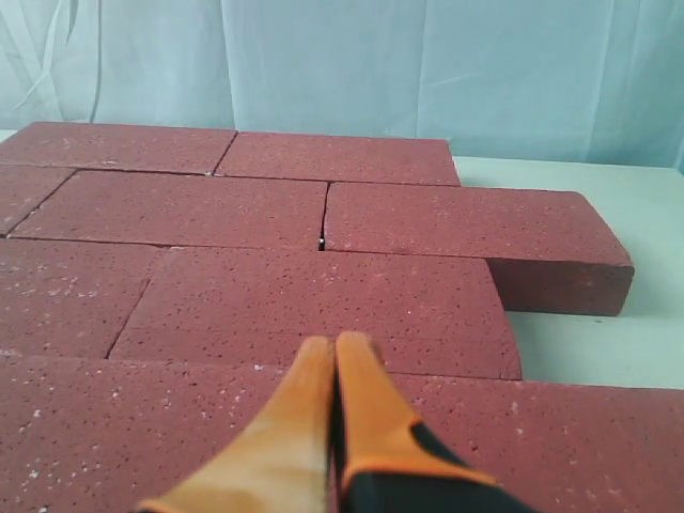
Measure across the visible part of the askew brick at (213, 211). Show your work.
Real span: about 23.4 cm
Edge pixels: (44, 203), (322, 217)
Span in pixels = sqrt((322 - 44)^2 + (217 - 203)^2) = 278 px
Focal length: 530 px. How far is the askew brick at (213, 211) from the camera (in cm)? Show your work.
Depth = focal length * real span / span in pixels = 530 * 23.4 / 278 = 44.6 cm
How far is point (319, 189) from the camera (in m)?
0.482
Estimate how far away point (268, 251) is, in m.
0.394
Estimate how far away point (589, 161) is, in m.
0.679
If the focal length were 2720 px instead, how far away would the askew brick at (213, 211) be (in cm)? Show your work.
Depth = focal length * real span / span in pixels = 2720 * 23.4 / 278 = 228.9 cm
